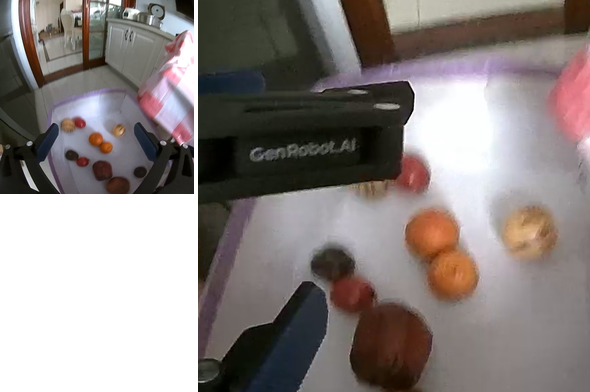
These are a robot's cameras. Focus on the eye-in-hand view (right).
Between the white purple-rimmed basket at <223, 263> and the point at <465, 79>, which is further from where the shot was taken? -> point at <465, 79>
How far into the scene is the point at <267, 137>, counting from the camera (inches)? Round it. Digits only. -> 4
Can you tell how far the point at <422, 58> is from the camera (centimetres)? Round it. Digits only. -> 141
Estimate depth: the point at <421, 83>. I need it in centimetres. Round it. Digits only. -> 36
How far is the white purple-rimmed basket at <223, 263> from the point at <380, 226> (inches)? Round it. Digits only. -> 7
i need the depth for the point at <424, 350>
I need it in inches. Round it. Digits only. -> 11
